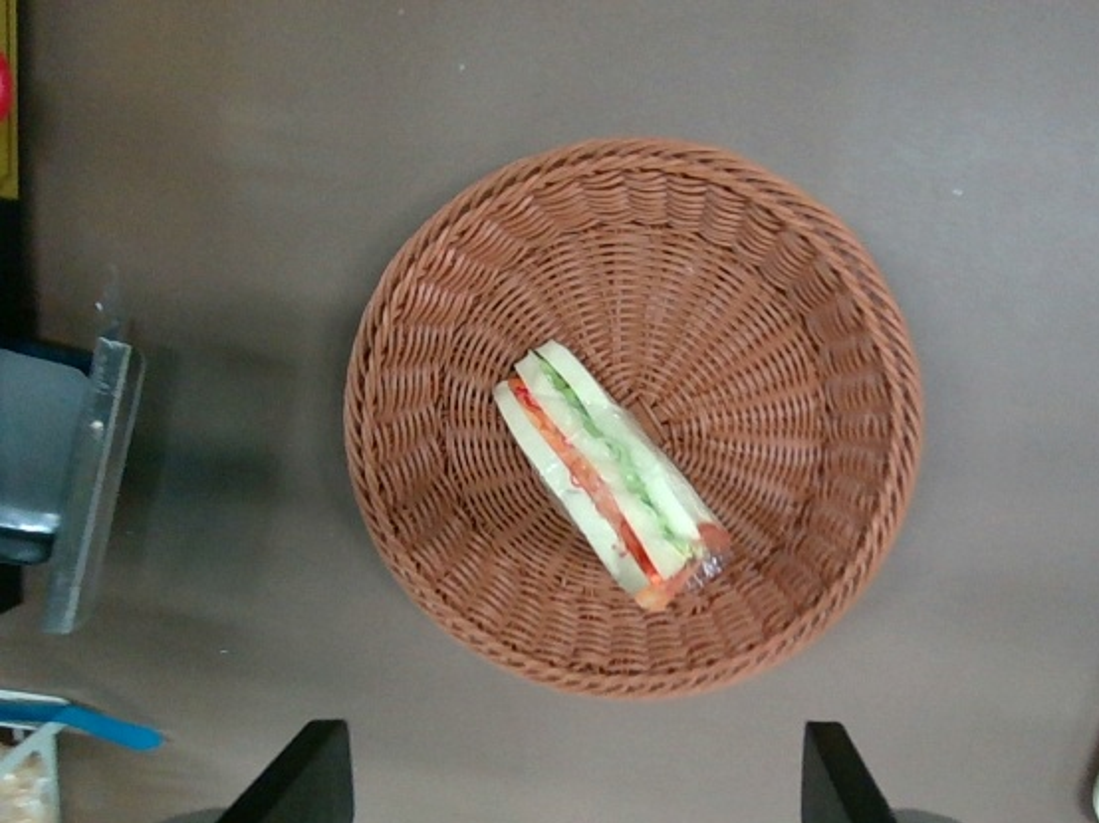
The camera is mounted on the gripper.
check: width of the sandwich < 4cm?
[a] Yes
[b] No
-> b
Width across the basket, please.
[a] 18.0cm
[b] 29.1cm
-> b
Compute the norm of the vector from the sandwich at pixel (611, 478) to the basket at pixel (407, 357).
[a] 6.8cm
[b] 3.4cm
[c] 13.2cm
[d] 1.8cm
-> c
